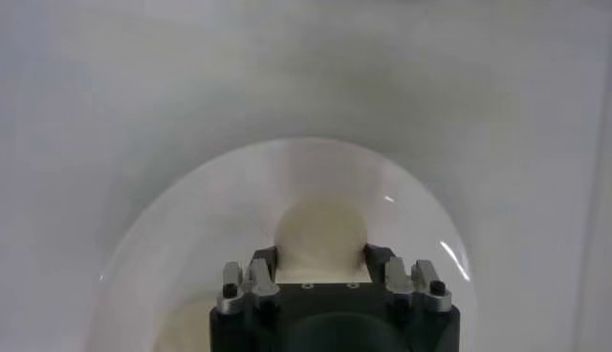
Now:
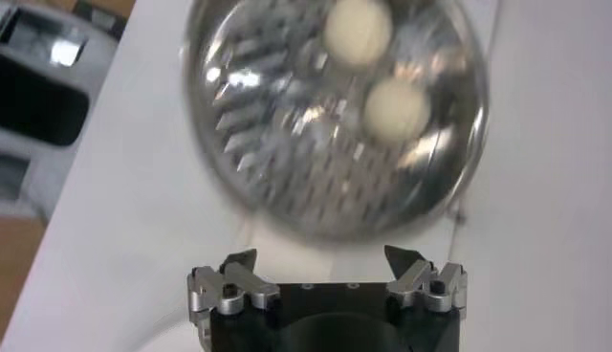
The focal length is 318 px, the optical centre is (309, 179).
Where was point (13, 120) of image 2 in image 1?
out of view
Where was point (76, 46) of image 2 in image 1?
out of view
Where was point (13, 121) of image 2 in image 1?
out of view
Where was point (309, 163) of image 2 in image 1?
out of view
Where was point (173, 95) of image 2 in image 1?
out of view
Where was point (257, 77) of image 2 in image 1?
out of view
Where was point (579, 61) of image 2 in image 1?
out of view
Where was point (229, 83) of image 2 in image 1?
out of view
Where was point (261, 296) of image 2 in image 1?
moved
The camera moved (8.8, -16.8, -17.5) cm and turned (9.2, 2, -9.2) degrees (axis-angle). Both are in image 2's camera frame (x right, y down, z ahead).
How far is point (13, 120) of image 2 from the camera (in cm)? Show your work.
Same point in image 1: out of view, so can't triangulate
Depth by eye ≈ 85.5 cm
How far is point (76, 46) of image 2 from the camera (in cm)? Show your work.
Same point in image 1: out of view, so can't triangulate
Depth by eye ≈ 97.1 cm
